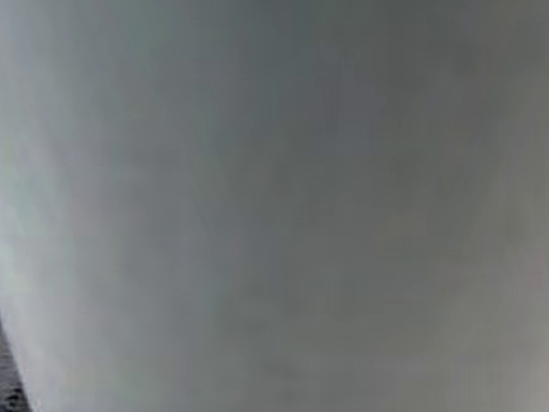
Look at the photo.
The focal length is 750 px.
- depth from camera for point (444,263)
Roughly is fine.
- around 2 in
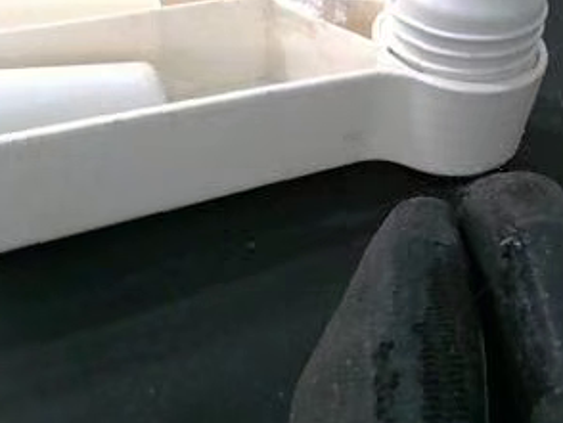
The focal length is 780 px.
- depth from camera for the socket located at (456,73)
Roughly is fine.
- around 9 in
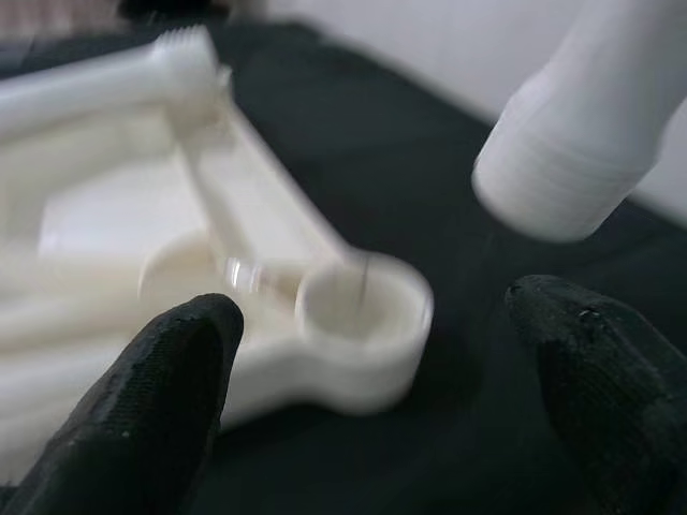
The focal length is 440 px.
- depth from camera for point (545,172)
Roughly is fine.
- around 6 in
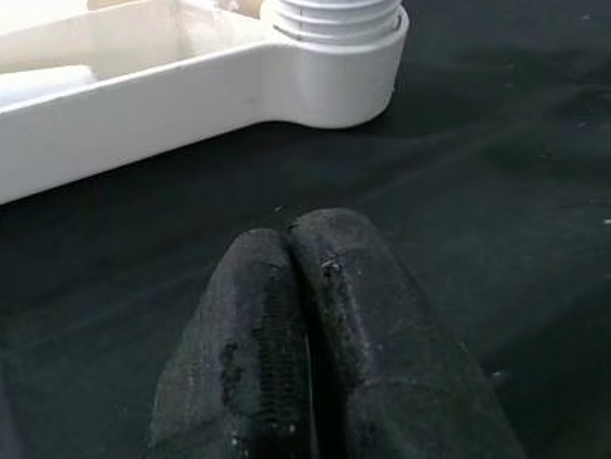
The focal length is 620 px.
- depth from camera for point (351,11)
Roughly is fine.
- around 8 in
